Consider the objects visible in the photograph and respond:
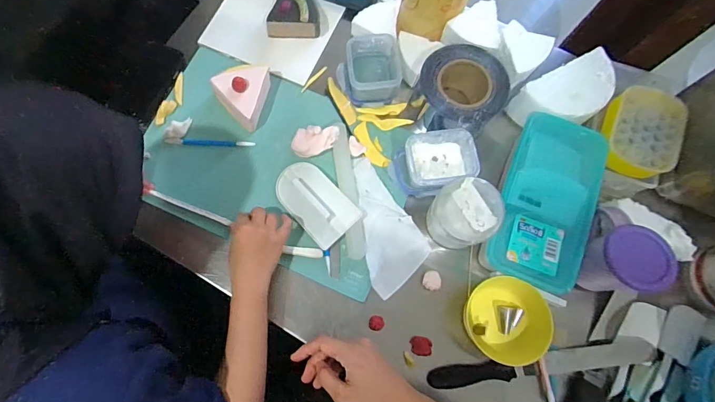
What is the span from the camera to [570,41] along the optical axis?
3.027 feet

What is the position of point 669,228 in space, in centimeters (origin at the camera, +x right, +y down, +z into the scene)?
(46.5, 4.0, 66.9)

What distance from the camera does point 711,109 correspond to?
643 millimetres

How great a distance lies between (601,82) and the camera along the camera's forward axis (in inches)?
26.06

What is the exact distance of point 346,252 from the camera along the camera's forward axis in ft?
2.07

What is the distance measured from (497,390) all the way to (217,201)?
49.6 cm

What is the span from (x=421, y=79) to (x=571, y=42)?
1.545ft

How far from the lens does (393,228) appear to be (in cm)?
64.6

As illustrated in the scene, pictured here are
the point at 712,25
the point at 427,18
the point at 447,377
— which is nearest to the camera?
the point at 447,377

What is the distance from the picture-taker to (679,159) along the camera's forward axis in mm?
668

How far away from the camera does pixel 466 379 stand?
23.80 inches

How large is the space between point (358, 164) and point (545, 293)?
333 mm

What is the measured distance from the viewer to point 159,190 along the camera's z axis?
62.5 cm

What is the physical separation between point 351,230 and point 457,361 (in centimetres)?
24.3

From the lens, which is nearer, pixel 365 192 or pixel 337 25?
pixel 365 192

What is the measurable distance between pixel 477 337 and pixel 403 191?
23.9cm

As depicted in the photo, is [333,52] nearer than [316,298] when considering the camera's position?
No

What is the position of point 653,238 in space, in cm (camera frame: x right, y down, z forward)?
(37.3, 4.7, 56.3)

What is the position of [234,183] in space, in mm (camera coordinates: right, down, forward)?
(-201, -28, 640)

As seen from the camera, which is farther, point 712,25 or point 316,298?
point 712,25

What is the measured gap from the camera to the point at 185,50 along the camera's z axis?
0.69 meters

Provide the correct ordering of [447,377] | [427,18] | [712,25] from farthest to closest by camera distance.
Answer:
[712,25]
[427,18]
[447,377]

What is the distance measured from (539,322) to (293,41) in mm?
598
